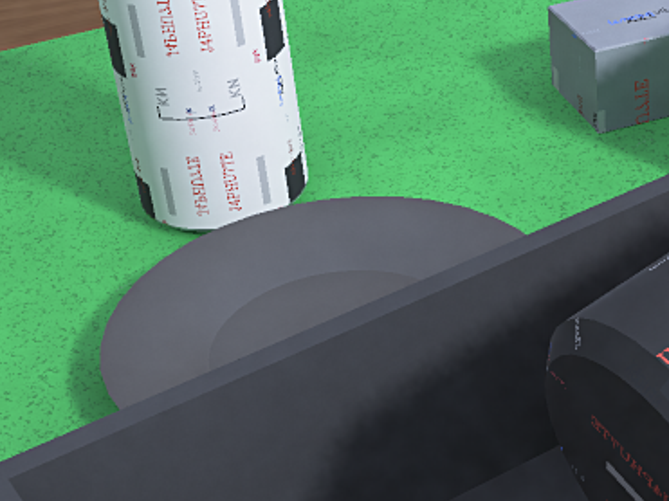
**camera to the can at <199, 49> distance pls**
0.588 metres

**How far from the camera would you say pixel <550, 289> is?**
0.468 metres

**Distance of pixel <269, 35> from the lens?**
0.602 metres

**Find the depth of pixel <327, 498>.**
0.458 metres

